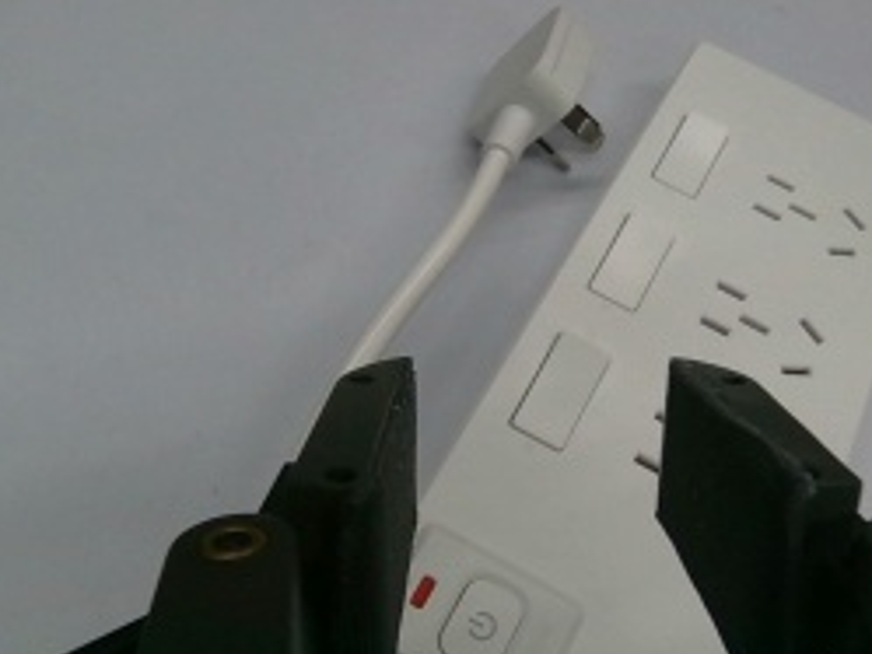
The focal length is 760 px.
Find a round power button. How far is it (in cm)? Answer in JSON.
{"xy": [485, 627], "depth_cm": 15.3}
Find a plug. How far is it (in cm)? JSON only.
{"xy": [544, 75], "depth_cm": 20.6}
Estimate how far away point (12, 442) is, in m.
0.181
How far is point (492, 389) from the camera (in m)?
0.178
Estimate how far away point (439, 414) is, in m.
0.200
